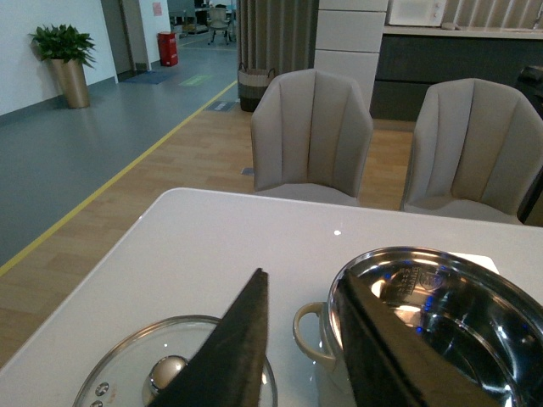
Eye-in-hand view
Seen from the camera, the spot at pixel (271, 180) lies at a depth of 148.3 cm.
Of the spot at pixel (289, 135) and the pot at (441, 313), the one nearer the lens is the pot at (441, 313).
Of the spot at pixel (405, 388) and the spot at pixel (267, 91), the more remote from the camera is the spot at pixel (267, 91).
